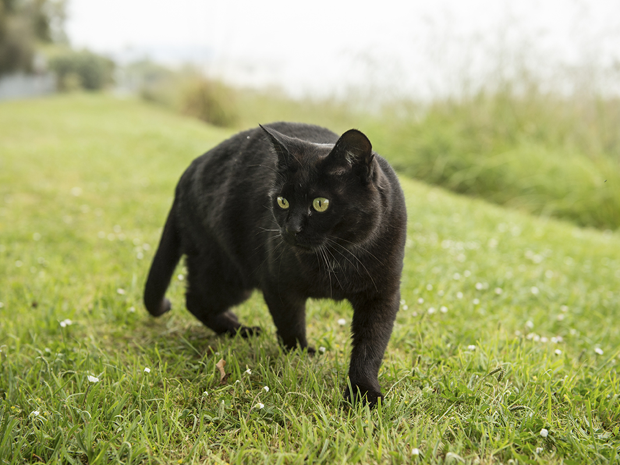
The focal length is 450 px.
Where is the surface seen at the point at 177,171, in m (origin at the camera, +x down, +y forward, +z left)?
(-0.83, 6.13, 1.81)

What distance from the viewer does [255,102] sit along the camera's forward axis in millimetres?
11646

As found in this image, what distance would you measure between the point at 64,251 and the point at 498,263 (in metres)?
3.51

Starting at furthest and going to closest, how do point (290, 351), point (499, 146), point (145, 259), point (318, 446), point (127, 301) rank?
1. point (499, 146)
2. point (145, 259)
3. point (127, 301)
4. point (290, 351)
5. point (318, 446)

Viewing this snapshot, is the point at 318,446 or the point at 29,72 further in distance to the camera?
the point at 29,72

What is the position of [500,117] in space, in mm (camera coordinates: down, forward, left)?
(-1805, 7076, -2990)

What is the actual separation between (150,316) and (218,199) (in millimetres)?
912

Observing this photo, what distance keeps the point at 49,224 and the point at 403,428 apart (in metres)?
3.91

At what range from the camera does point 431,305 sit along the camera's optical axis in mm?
2744

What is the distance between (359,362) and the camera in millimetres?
1807

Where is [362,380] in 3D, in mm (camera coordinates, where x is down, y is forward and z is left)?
(585, 1778, -209)

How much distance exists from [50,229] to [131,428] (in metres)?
3.14

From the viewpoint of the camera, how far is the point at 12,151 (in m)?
7.40

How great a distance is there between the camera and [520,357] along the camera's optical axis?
7.00 feet

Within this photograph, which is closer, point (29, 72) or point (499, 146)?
point (499, 146)

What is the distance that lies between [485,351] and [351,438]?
3.17ft

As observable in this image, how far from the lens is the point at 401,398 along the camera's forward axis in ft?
5.79

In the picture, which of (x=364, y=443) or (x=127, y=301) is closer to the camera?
(x=364, y=443)

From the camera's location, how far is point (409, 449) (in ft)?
5.00

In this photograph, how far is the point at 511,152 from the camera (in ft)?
21.4

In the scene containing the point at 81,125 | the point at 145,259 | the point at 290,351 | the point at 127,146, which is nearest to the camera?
the point at 290,351

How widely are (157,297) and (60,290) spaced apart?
1008 mm

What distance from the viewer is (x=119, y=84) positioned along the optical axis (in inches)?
1431
